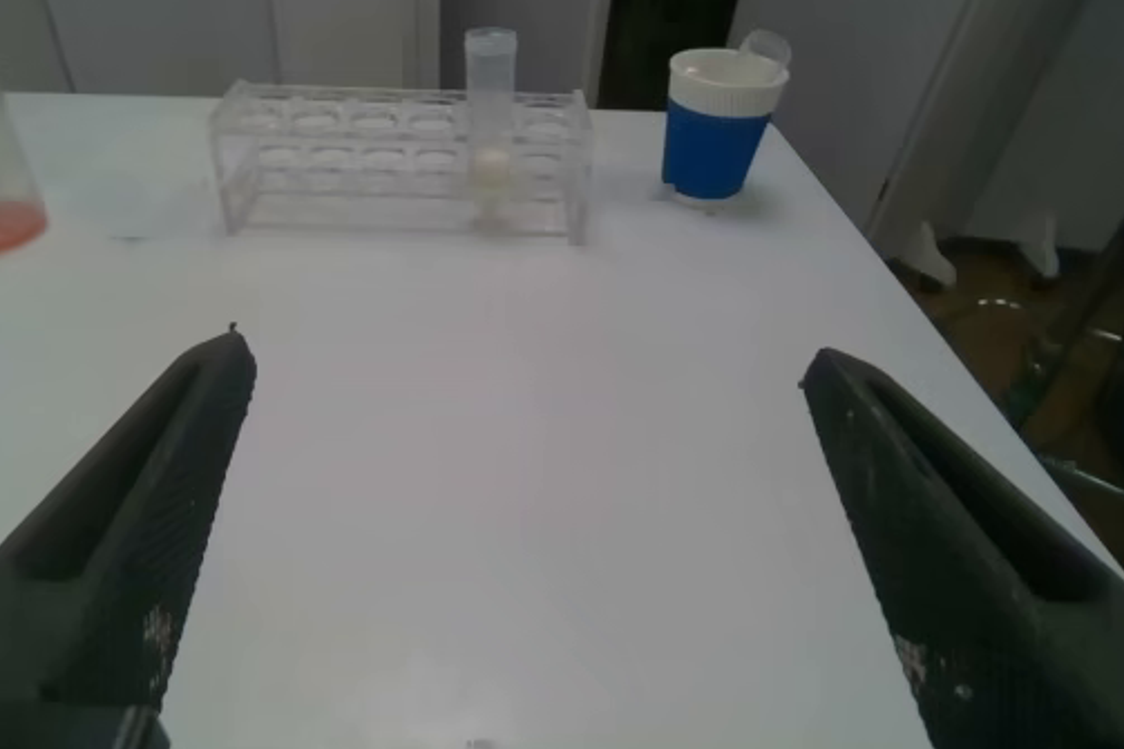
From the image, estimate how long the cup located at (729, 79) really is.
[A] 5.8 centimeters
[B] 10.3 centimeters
B
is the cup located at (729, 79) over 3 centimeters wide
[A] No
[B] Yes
B
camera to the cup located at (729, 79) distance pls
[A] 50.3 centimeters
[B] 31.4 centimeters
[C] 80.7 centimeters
A
